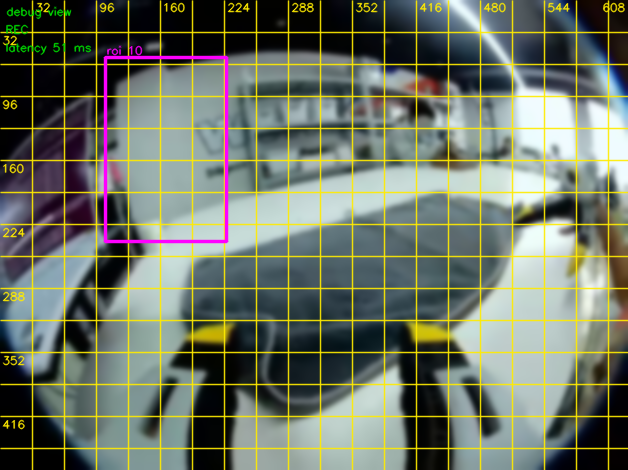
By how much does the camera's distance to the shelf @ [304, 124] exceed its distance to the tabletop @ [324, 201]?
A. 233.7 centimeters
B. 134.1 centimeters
B. 134.1 centimeters
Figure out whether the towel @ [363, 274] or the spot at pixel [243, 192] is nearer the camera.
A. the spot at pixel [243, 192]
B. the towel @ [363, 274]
B. the towel @ [363, 274]
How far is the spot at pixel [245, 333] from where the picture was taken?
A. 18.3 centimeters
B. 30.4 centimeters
A. 18.3 centimeters
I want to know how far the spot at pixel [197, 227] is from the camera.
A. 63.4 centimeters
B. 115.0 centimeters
A. 63.4 centimeters
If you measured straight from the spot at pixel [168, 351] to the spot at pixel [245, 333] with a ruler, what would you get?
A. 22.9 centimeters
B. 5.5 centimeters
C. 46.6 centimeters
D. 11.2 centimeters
D. 11.2 centimeters
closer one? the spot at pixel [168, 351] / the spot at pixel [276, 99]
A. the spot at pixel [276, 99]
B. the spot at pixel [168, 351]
B. the spot at pixel [168, 351]
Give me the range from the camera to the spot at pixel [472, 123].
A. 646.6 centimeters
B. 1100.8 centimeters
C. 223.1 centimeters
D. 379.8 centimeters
D. 379.8 centimeters
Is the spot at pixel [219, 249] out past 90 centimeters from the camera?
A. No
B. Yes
A. No
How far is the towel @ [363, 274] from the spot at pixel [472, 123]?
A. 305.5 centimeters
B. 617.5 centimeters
B. 617.5 centimeters
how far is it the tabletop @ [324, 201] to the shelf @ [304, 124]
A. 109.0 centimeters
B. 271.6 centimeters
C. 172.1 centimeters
C. 172.1 centimeters
